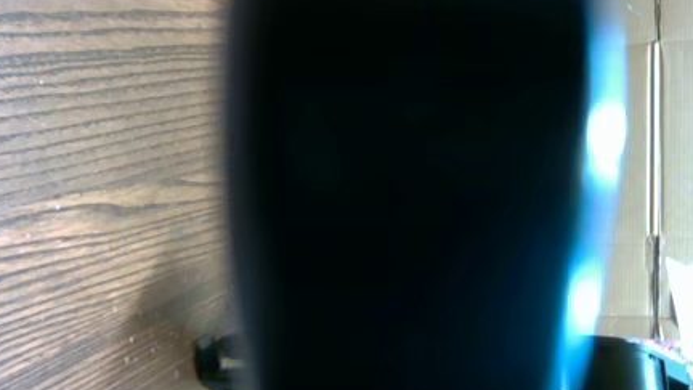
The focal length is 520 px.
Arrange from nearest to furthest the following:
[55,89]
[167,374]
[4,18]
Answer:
[4,18] → [55,89] → [167,374]

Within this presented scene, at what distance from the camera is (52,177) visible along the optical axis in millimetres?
256

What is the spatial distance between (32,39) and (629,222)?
1.052 m

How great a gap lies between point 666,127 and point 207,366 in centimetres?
96.7

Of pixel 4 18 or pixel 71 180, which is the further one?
pixel 71 180

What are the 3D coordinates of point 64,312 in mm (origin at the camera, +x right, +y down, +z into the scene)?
(-134, 56, 261)

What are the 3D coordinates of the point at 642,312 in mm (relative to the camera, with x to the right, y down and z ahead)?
(611, 242, 1027)

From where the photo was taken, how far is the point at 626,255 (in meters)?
1.021

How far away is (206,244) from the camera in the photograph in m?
0.364

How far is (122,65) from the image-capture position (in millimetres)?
297

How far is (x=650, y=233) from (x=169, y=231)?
3.227 ft

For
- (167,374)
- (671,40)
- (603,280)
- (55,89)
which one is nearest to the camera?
(55,89)

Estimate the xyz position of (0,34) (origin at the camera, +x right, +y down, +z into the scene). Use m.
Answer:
(-0.148, -0.069, 0.234)

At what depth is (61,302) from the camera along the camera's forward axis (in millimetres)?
260

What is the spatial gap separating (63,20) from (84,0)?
0.74 inches

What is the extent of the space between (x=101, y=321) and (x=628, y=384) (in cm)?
28.6

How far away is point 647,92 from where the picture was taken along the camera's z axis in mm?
963

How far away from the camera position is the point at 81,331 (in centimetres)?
26.9

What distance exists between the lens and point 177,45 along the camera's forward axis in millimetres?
340

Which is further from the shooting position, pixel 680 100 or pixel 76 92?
pixel 680 100

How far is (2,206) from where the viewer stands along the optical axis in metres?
0.233

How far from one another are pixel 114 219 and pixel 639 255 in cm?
102.5

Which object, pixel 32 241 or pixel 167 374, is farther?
pixel 167 374
